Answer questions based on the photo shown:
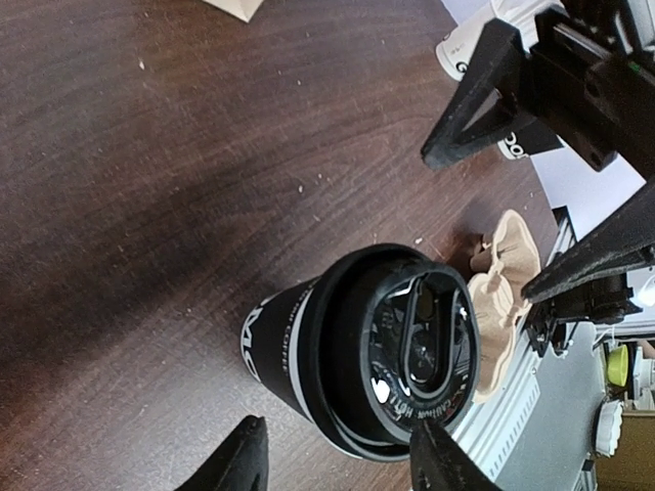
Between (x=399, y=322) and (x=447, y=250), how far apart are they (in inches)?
9.39

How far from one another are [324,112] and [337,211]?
3.48 inches

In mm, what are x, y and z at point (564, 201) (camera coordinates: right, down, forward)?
(448, -107, 571)

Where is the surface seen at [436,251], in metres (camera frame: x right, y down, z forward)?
(0.097, -0.004, 0.325)

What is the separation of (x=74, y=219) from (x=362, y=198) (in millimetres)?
214

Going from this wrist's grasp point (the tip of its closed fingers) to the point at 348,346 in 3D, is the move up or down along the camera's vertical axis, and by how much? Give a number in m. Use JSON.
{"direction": "up", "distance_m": 0.025}

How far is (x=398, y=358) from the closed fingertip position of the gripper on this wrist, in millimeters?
33

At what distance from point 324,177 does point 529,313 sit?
0.352m

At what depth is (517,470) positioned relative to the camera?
36.5cm

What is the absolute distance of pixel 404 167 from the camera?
319 millimetres

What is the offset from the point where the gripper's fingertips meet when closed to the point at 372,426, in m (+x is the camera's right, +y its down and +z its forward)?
(0.010, 0.003, 0.010)

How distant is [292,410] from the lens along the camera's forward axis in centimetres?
21.8

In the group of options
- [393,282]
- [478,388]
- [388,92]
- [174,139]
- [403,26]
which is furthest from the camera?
[403,26]

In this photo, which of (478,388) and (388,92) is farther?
(388,92)

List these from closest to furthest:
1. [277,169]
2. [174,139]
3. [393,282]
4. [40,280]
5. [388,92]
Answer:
[393,282]
[40,280]
[174,139]
[277,169]
[388,92]

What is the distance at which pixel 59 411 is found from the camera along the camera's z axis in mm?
136

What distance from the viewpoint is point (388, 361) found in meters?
0.109

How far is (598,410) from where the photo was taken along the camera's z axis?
0.596 meters

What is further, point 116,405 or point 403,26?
point 403,26

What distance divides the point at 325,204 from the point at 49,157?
198 mm

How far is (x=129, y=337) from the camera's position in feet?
0.555

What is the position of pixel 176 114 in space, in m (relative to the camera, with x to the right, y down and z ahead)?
(-0.109, -0.096, 0.203)

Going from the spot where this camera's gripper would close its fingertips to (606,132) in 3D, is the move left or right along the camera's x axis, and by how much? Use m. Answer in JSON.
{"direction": "right", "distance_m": 0.125}

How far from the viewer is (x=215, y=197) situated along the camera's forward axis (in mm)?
212

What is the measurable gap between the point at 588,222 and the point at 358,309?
669mm

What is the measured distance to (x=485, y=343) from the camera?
317 mm

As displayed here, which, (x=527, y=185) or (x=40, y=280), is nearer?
(x=40, y=280)
